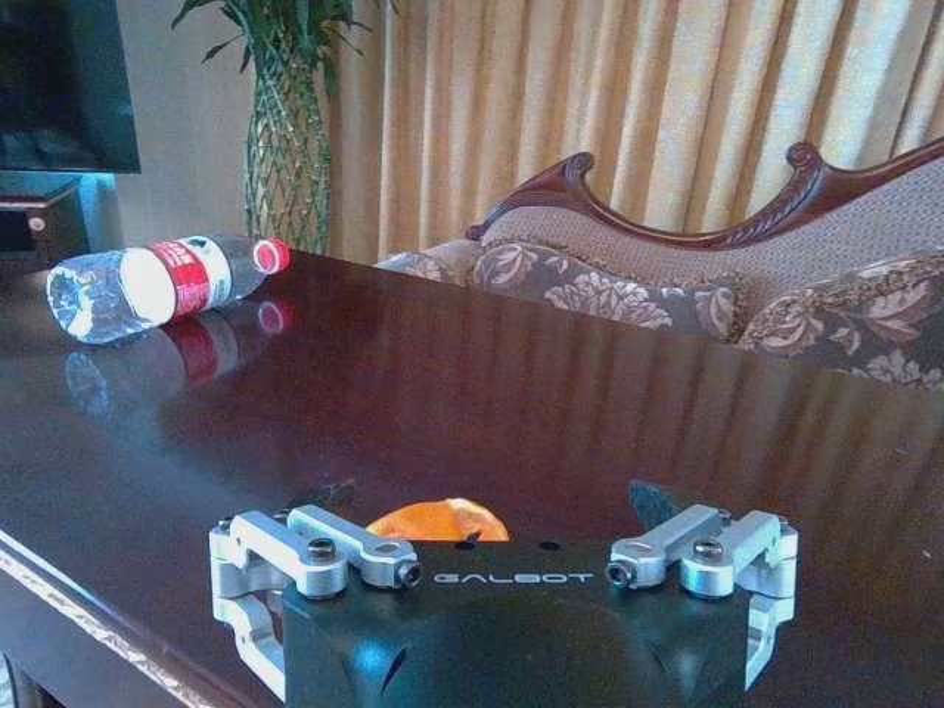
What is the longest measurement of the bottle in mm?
204 millimeters.

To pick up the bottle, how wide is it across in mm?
60 millimeters.

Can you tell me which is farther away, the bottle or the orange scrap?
The bottle.

